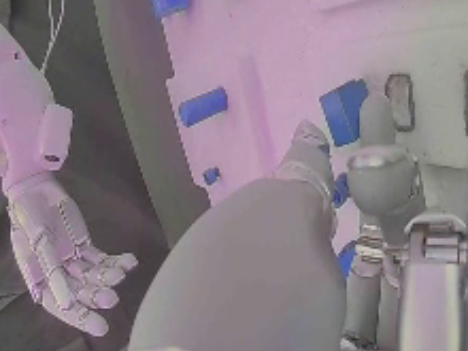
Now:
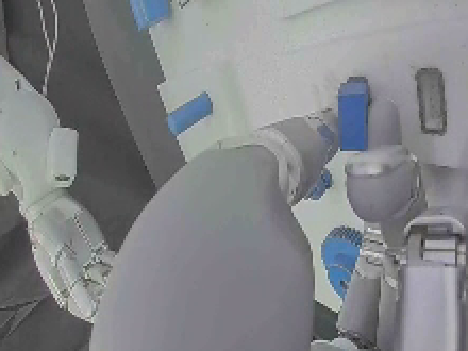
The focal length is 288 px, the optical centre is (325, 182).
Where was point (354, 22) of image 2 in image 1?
[399, 20]
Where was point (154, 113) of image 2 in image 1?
[157, 110]
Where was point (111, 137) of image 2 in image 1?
[106, 136]
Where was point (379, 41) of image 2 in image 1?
[428, 38]
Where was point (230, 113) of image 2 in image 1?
[247, 111]
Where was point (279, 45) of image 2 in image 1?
[312, 40]
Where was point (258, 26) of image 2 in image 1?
[290, 19]
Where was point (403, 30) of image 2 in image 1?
[454, 29]
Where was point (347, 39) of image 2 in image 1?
[392, 35]
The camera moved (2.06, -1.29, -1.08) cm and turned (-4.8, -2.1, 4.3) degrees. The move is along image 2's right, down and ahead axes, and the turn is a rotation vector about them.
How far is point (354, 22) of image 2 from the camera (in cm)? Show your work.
Match in image 1: (399, 20)
Lens distortion: too large to triangulate
Depth by eye ≈ 12.8 cm
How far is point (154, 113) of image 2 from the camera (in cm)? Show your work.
Match in image 1: (157, 110)
Lens distortion: too large to triangulate
Depth by eye ≈ 41.1 cm
